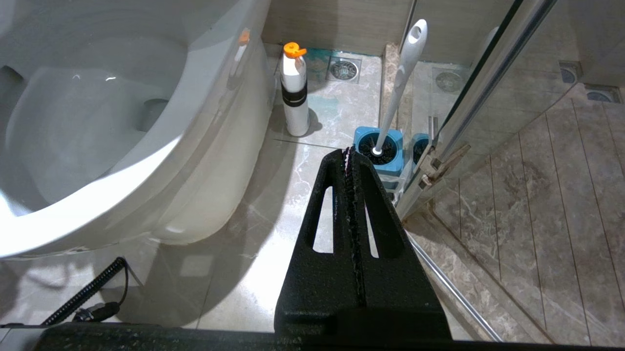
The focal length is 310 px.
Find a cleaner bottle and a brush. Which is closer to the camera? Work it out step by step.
Cleaner bottle: pixel (295, 92), depth ≈ 68.7 cm
Brush: pixel (401, 82), depth ≈ 45.9 cm
Depths: 45.9 < 68.7
Answer: brush
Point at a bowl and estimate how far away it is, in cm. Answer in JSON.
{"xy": [97, 122], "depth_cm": 55.3}
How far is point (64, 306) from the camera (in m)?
0.628
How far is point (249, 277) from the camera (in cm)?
68.1
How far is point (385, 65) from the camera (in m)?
0.905
